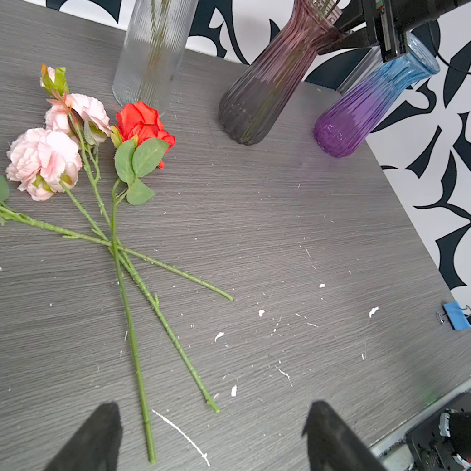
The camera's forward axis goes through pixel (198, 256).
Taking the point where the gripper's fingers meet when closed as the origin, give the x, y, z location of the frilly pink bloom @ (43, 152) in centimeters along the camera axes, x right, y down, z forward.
-17.7, -14.6, 22.8
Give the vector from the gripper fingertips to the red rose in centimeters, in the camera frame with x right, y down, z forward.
-8.9, -20.1, 29.3
